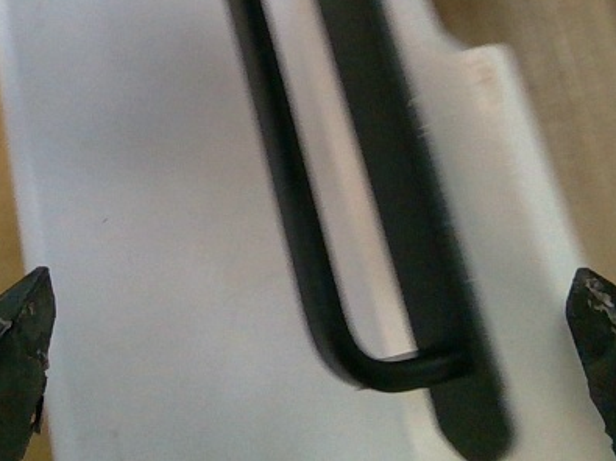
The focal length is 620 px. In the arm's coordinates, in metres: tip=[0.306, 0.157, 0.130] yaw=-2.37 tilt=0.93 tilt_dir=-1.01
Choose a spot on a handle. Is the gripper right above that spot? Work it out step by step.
Handle: at (451, 363)
Where the gripper would land: (138, 352)
Offset right in the picture ≈ 0.052 m
Offset up in the picture ≈ -0.010 m
Picture right, in the arm's axes = (cos(yaw), sin(yaw)) = (cos(-2.37), sin(-2.37)) = (-0.717, -0.697)
Picture up, in the arm's axes = (-sin(yaw), cos(yaw)) = (0.697, -0.717)
Move = offset right × picture right + offset up × picture up = 0.052 × (-0.717, -0.697) + (-0.010) × (0.697, -0.717) = (-0.044, -0.029) m
New position = tip + move = (0.306, 0.157) + (-0.044, -0.029) = (0.262, 0.128) m
Length of the move = √((-0.044)² + (-0.029)²) = 0.053 m
Lined up (within 0.02 m)? 0.053 ≥ 0.02, so no
